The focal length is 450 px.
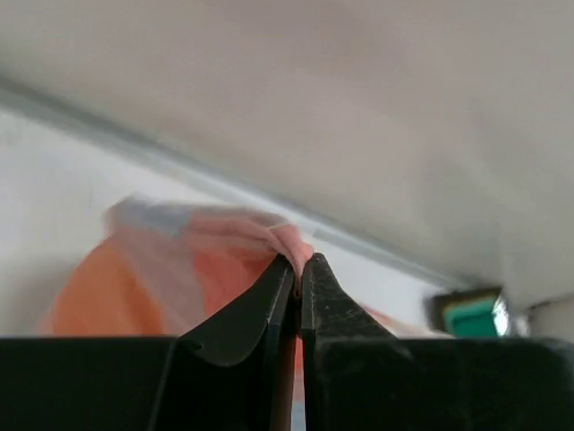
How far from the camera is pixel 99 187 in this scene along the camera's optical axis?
1.645ft

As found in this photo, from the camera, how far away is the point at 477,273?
0.80 metres

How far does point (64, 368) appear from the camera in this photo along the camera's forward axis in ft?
0.11

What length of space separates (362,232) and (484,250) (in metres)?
0.21

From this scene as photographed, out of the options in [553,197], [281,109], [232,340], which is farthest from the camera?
[553,197]

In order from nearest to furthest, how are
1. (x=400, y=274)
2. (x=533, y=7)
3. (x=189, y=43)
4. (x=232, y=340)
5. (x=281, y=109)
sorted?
(x=232, y=340) < (x=533, y=7) < (x=189, y=43) < (x=281, y=109) < (x=400, y=274)

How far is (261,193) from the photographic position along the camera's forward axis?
2.039 feet

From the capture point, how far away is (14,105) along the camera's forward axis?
486 millimetres

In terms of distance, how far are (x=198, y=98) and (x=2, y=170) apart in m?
0.20

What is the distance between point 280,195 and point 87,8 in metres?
0.32

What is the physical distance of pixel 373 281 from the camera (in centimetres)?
67.0

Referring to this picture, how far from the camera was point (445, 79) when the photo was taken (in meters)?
0.43

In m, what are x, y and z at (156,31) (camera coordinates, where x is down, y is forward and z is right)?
(-0.169, 0.420, -0.120)

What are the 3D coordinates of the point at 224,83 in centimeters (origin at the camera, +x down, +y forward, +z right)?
(-13.6, 46.9, -6.4)

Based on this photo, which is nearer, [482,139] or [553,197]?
[482,139]

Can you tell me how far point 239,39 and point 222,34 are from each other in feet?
0.05

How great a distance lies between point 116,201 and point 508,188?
0.48 m

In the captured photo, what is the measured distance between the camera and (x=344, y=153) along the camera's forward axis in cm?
54.5

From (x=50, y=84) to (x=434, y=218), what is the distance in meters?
0.52

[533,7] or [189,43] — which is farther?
[189,43]

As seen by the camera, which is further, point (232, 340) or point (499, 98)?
point (499, 98)

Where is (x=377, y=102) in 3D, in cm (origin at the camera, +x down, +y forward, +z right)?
(-11.9, 46.8, 9.5)

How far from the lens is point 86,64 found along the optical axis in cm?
46.4
